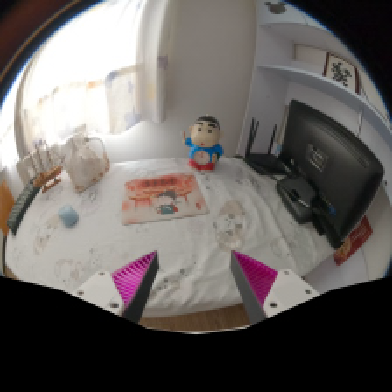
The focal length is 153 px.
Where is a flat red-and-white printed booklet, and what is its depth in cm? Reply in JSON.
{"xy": [163, 196], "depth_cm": 49.3}
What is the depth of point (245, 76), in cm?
61.0
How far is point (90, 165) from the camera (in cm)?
45.8
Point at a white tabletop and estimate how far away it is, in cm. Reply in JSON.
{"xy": [193, 242], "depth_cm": 38.7}
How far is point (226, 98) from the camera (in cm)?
70.5
